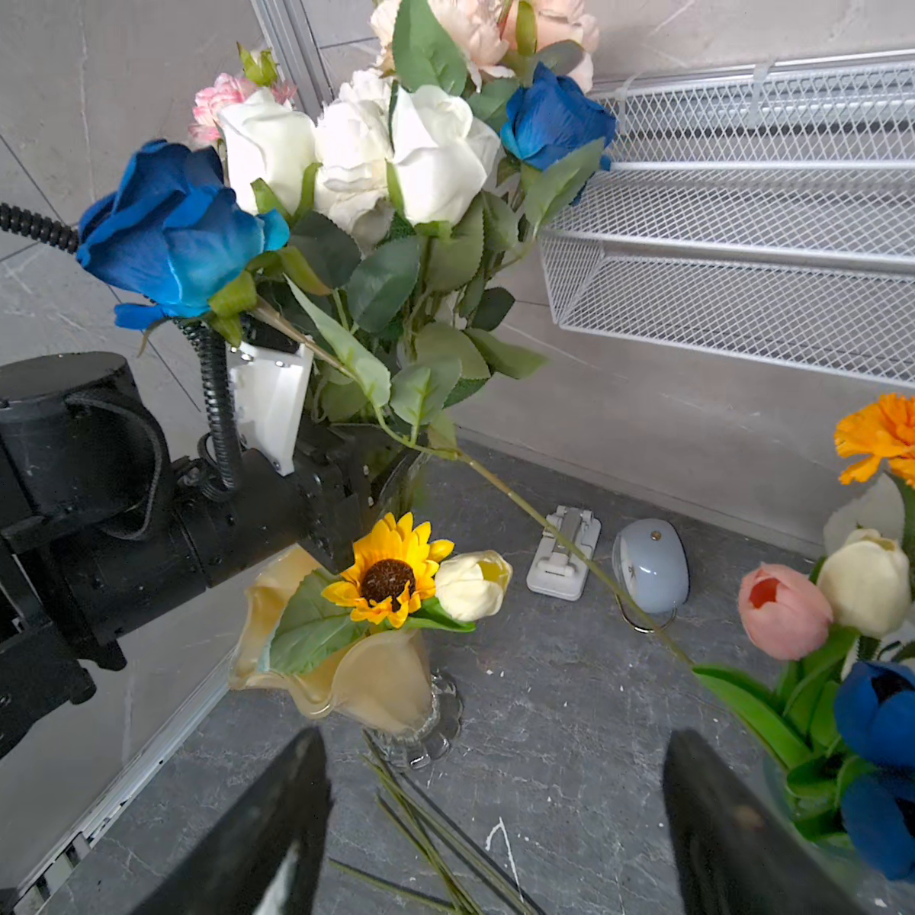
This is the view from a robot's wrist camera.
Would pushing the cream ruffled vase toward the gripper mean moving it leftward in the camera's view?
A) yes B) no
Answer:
B
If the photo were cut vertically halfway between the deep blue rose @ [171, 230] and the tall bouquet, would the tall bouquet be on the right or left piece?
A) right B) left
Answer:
A
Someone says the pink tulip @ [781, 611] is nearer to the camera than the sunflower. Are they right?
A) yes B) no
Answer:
A
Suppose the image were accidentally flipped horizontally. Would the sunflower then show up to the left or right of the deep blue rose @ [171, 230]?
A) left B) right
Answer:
A
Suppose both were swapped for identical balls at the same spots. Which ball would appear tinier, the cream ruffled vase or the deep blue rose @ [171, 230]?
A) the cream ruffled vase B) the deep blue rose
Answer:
A
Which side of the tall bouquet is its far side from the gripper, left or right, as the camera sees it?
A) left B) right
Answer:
A
